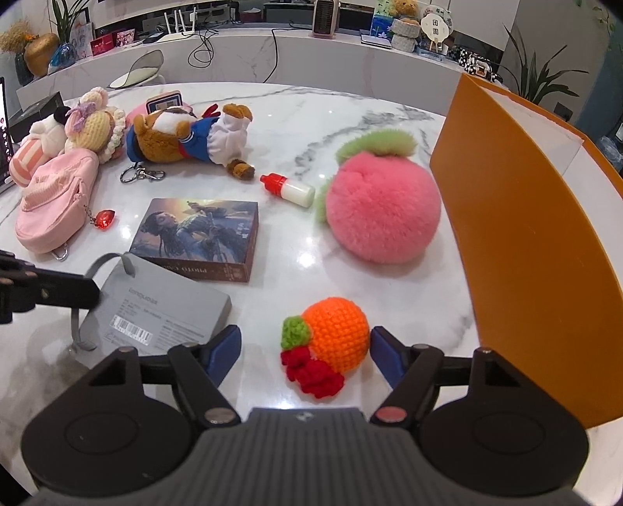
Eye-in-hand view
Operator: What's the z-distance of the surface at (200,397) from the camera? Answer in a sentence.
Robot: Along the camera's viewing axis, the surface at (200,397) is 6.1 cm out.
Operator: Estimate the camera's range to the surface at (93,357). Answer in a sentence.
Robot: Measured from the camera, the surface at (93,357) is 14.1 cm away.
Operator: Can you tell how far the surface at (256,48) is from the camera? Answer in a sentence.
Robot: The distance between the lens and the surface at (256,48) is 111.1 cm.
